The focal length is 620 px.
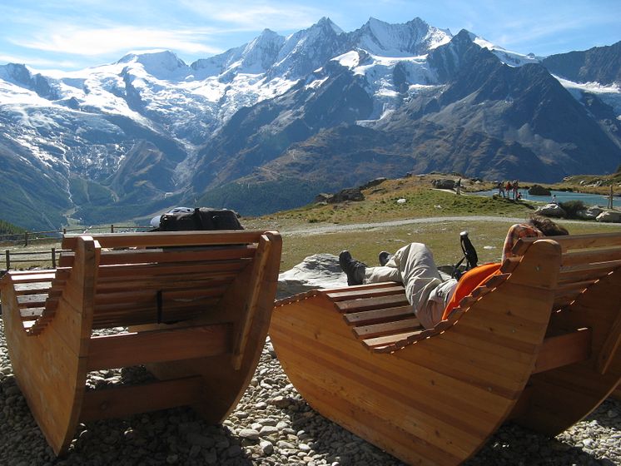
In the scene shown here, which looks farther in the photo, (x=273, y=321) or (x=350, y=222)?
(x=350, y=222)

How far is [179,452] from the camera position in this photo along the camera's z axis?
629 centimetres

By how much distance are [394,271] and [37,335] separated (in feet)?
14.8

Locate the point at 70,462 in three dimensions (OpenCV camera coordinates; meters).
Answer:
(-2.26, 2.16, 5.87)

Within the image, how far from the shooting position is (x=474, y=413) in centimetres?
551

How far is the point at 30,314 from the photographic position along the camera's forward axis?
691cm

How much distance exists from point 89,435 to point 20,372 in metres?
1.43

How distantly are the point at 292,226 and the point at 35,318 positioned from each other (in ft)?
123

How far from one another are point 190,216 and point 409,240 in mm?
16786

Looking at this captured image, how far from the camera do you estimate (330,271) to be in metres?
13.8

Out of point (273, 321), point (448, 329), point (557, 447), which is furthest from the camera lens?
point (273, 321)

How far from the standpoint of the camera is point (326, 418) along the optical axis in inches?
296

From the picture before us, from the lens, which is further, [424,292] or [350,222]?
[350,222]

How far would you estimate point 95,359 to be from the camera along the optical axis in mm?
5461

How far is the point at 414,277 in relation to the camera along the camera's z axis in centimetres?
780

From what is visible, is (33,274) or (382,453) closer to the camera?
(382,453)

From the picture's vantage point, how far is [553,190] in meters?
69.6

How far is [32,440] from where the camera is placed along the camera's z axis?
249 inches

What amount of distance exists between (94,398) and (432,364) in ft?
10.9

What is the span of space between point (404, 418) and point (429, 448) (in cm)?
38

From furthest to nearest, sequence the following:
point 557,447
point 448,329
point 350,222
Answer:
point 350,222 → point 557,447 → point 448,329

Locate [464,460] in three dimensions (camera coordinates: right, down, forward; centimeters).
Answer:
(141, 208, 571)

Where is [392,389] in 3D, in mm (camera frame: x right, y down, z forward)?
(842, 1604, 6414)
